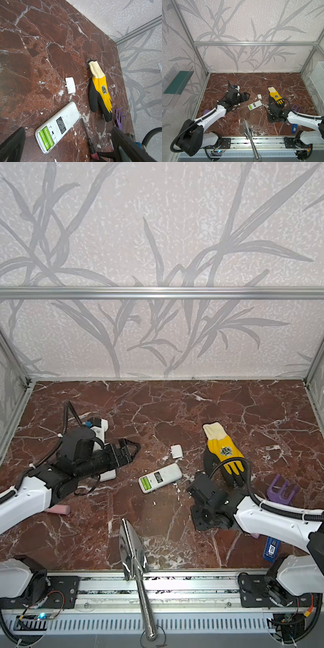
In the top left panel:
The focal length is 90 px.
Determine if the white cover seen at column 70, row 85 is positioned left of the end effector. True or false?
False.
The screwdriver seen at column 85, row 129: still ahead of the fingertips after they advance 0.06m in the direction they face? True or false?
True.
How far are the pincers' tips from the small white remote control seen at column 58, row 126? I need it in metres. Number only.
0.144
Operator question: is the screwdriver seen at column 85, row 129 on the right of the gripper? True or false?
True.
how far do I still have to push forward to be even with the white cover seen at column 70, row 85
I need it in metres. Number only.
0.198
